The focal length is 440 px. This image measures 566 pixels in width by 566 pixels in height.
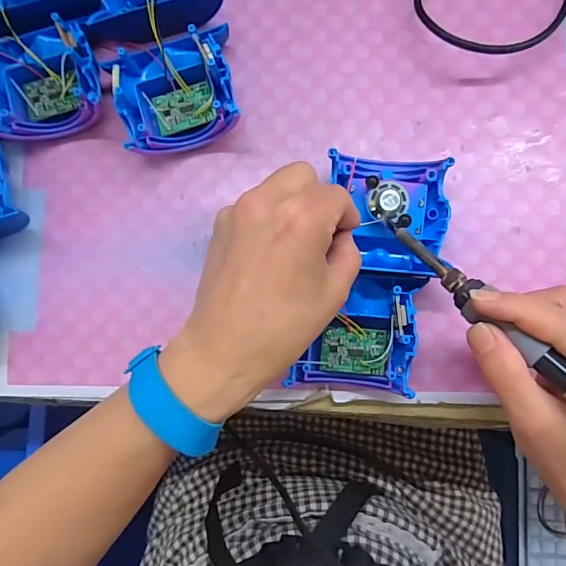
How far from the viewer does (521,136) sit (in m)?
0.317

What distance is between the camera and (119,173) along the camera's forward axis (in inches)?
13.91

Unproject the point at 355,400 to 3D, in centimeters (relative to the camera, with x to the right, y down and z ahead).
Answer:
(5.2, 8.4, 30.9)

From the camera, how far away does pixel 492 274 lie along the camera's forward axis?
0.304 meters

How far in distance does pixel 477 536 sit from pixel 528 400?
289 mm

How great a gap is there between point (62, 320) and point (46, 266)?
0.043 meters

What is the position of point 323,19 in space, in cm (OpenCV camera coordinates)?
(3.2, -20.2, 35.0)

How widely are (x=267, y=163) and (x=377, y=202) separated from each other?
0.098m

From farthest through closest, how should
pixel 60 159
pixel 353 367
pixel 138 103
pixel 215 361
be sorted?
pixel 60 159
pixel 138 103
pixel 353 367
pixel 215 361

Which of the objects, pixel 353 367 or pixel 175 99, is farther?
pixel 175 99

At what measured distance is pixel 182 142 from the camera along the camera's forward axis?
0.334 meters

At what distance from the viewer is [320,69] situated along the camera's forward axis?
34.5 cm

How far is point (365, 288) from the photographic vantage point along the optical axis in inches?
11.99

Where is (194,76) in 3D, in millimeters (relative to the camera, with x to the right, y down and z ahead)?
(-63, -148, 332)

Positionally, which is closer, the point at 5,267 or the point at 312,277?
the point at 312,277

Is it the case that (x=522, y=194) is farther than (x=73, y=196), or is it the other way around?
(x=73, y=196)

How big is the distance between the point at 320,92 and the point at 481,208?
0.485 feet

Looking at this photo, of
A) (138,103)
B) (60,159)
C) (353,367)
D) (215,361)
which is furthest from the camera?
(60,159)

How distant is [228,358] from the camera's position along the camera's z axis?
20.3 cm

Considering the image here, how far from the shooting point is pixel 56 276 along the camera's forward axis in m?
0.343

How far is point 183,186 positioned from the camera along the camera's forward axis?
346 millimetres

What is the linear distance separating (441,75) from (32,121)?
0.307 meters

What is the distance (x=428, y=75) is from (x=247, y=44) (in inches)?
5.54
